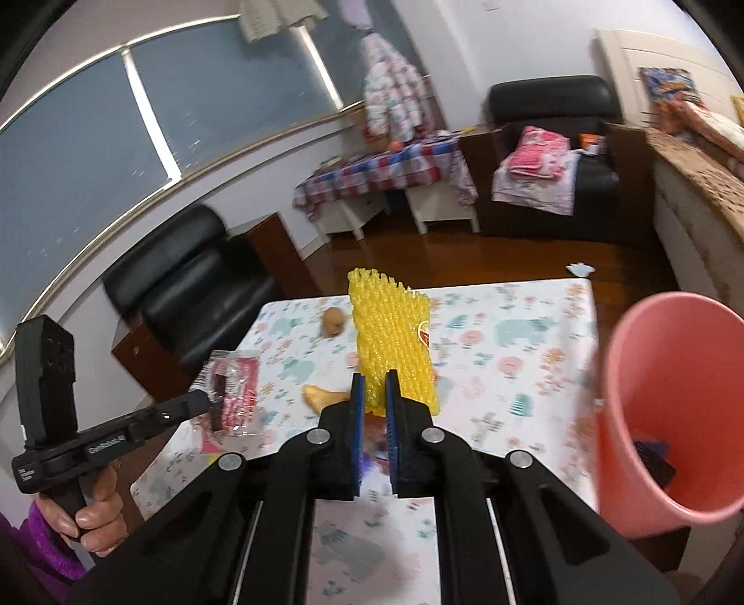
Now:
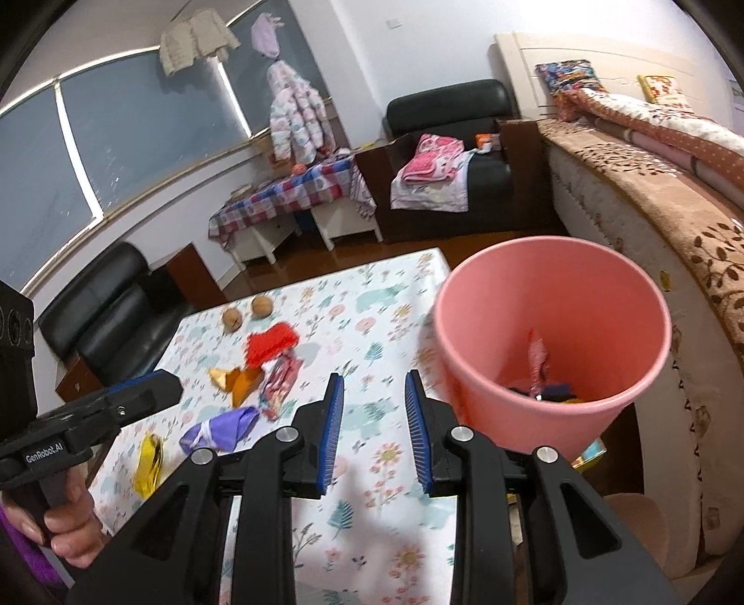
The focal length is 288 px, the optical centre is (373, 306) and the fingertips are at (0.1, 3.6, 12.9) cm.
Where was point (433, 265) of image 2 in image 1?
[585, 301]
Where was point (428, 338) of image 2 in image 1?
[587, 405]
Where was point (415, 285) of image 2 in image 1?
[567, 324]
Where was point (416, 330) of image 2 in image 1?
[573, 389]
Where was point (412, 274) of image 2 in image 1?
[561, 307]
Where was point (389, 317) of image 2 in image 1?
[538, 361]
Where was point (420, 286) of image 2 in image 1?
[573, 327]
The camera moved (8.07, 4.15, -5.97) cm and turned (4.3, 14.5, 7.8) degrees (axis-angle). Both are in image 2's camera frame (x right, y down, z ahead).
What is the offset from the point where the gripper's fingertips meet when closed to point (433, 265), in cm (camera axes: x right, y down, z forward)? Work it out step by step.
Same point in image 1: (585, 301)
Lens distortion: too large to triangulate
Depth by eye ≈ 35.9 cm
Right of the camera ≈ 7.6 cm
Down from the camera ≈ -5.3 cm
Offset = (right, down, depth) - fingertips = (7.6, -5.3, 35.9) - (0.1, 3.6, 12.9) = (7.5, -8.9, 23.0) cm
Is that point where the fingertips would close? no
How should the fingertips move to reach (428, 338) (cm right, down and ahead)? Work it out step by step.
Same point in image 1: (587, 405)
Lens distortion: too large to triangulate
Depth by eye ≈ 26.5 cm
Right of the camera = (x - centre x) * depth / focal length = (428 - 373) * 26.5 / 288 = 5.1 cm
Down from the camera = (y - centre y) * depth / focal length = (338 - 306) * 26.5 / 288 = 2.9 cm
Offset = (right, down, depth) - fingertips = (5.1, 2.9, 26.5) - (0.1, 3.6, 12.9) = (5.0, -0.7, 13.6) cm
Is that point where the fingertips would close? no
